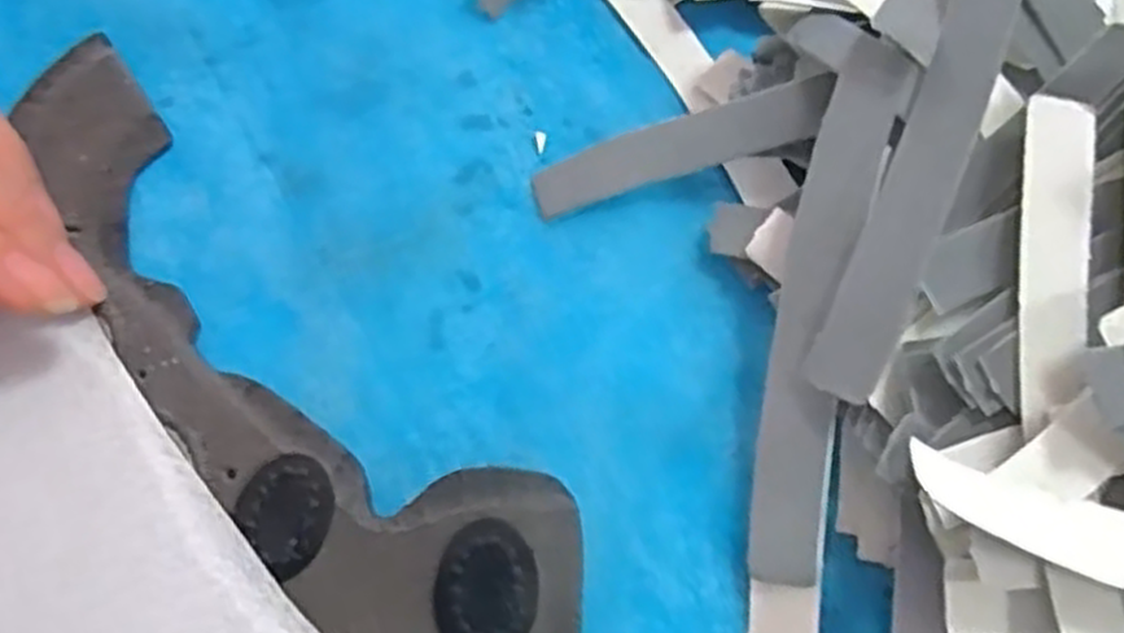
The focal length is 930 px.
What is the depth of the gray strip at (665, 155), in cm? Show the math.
Opposite edges: (532, 195), (829, 99)
Real span: about 7.1 cm
Span in the image = sqrt((829 - 532)^2 + (195 - 99)^2) = 312 px
Depth = focal length * real span / span in the image = 930 * 7.1 / 312 = 21.2 cm
